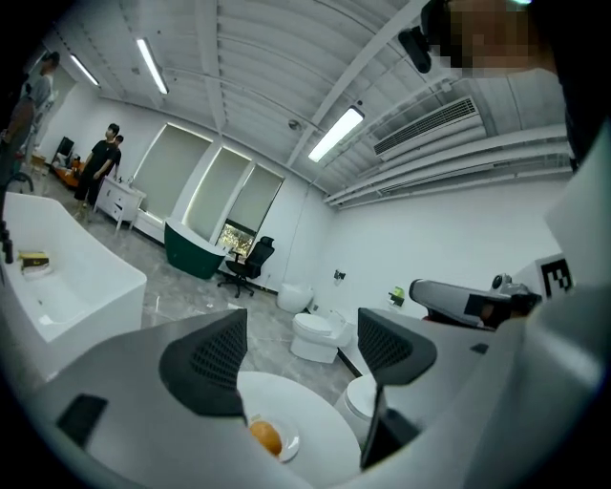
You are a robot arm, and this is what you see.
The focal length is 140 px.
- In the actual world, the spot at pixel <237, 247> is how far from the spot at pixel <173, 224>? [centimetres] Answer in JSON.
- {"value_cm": 135.3}
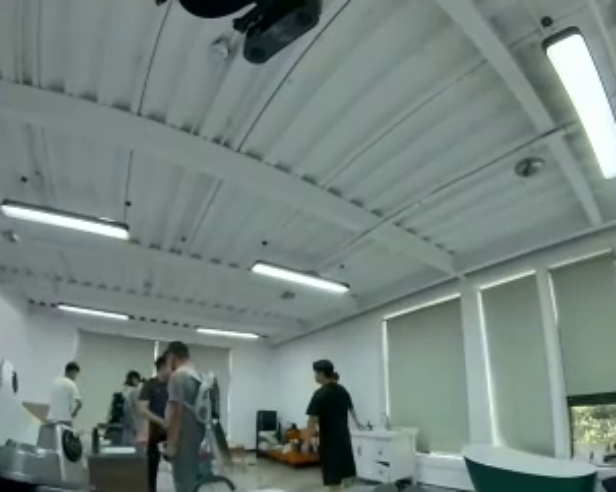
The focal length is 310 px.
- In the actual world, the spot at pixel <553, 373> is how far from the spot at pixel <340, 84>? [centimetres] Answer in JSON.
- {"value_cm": 303.6}
